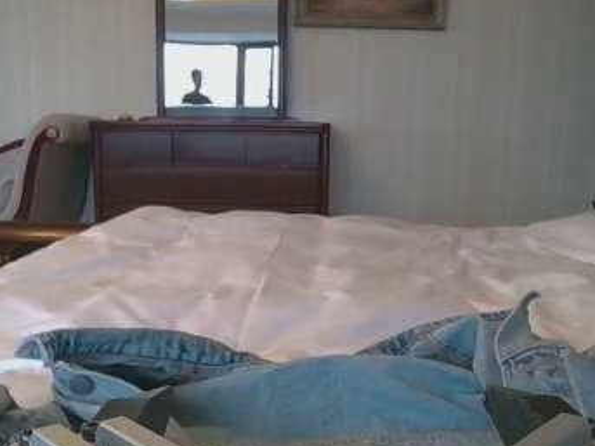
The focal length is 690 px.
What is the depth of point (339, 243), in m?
1.425
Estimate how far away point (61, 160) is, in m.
3.257
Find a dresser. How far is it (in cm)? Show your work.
Pixel: (181, 163)
Opposite edges: (93, 170), (328, 163)
Apparent span = sqrt((328 - 93)^2 + (170 - 163)^2) = 235 px
Actual span: about 114.1 cm
Distance = focal length * actual span / apparent span = 690 * 114.1 / 235 = 335.0 cm
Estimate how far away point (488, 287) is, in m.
1.081
